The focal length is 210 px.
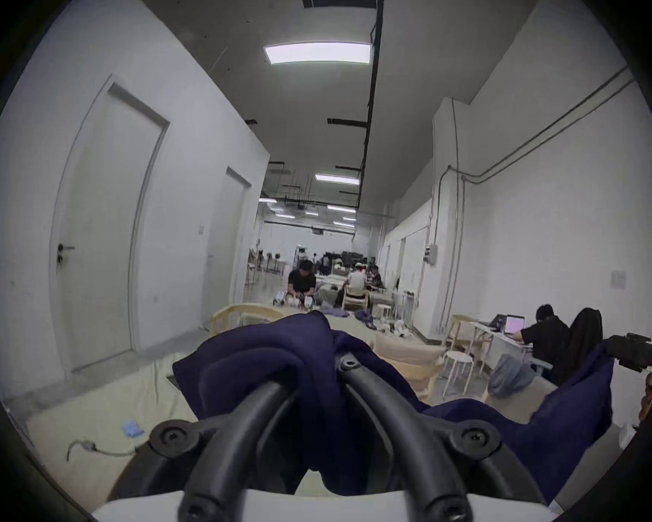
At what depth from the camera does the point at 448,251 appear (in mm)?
3427

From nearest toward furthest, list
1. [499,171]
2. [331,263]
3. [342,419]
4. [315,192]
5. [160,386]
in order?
[342,419]
[160,386]
[499,171]
[331,263]
[315,192]

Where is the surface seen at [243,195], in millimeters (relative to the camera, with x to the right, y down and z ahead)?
(-1434, -1151, 3372)

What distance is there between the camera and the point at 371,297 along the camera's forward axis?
532.0 cm

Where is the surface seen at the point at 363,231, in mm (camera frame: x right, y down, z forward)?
(1423, -1110, 7787)

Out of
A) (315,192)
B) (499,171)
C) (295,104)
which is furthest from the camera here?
(315,192)

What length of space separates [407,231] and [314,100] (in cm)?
467.9

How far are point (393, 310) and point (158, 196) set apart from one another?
18.531ft

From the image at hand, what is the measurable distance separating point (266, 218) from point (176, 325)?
257.28 inches

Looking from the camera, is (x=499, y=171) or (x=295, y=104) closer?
(x=499, y=171)

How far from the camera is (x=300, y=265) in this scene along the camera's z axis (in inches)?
136.37

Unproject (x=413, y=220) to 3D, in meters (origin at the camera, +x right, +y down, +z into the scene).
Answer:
(2.554, -1.212, 5.729)

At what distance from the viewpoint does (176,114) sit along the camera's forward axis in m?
1.396

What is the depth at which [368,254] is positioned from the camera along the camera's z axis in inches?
302.22

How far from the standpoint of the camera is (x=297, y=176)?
864.4cm

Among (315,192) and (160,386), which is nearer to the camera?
(160,386)

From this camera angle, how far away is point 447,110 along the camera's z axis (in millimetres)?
3418

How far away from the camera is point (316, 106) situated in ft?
15.480

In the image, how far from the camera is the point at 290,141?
6.789 m

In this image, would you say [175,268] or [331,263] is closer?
[175,268]

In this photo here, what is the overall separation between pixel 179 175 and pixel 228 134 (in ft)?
3.426

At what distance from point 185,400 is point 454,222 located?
14.194ft

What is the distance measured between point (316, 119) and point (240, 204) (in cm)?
400.4
